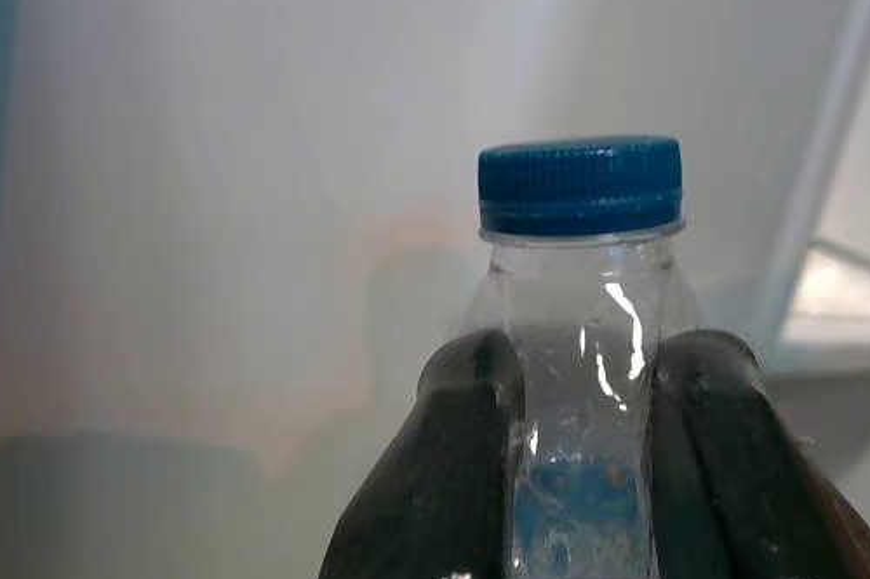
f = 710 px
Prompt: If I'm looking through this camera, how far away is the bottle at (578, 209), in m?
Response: 0.09

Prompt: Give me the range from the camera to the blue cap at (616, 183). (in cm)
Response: 9

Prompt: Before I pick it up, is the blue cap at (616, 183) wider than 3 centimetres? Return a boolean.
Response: false

